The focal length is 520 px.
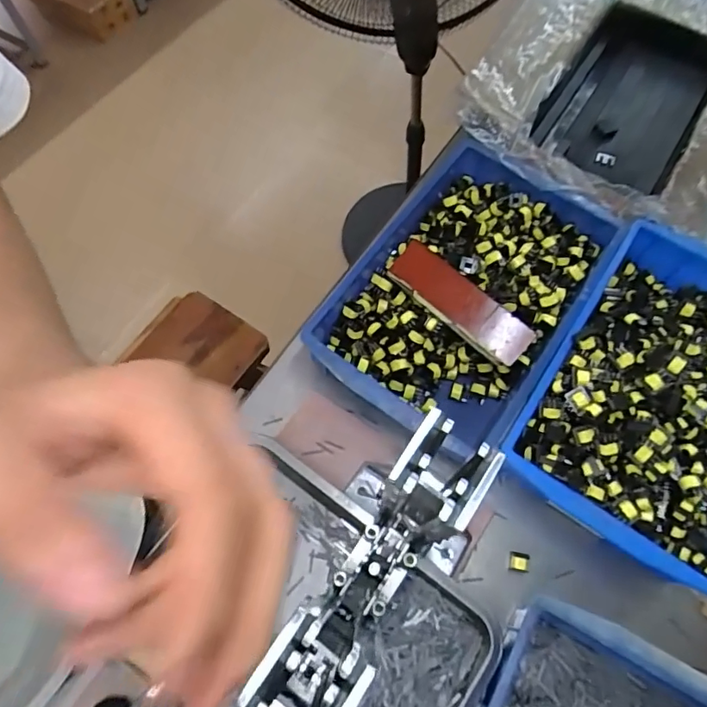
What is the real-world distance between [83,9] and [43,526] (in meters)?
2.523

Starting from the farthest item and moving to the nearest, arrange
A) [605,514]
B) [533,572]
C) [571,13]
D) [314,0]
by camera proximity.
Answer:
[314,0]
[571,13]
[533,572]
[605,514]

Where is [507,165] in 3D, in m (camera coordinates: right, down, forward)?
(0.196, -0.239, 0.651)

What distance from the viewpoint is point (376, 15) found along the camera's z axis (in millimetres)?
821

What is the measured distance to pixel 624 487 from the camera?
0.501 meters

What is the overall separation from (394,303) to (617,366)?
25.1 centimetres

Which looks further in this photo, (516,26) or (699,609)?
(516,26)

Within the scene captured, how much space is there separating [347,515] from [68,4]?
2.380 metres

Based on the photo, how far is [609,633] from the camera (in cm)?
45.7

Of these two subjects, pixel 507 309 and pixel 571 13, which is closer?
pixel 507 309

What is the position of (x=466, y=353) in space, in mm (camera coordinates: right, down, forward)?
(133, -1, 607)

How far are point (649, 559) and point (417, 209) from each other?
457 mm

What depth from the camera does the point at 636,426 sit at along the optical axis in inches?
18.97

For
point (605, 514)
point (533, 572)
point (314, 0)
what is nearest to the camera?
point (605, 514)

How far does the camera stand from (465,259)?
0.632 m

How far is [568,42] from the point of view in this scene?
70.3 cm

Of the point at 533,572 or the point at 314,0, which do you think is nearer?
the point at 533,572

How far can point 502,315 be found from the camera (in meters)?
0.576

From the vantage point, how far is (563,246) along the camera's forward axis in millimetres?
638

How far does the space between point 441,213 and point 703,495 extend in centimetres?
41.7

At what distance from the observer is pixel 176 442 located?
15.7cm

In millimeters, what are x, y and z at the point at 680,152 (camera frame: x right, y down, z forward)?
(439, -270, 680)

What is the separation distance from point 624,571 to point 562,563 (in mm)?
66
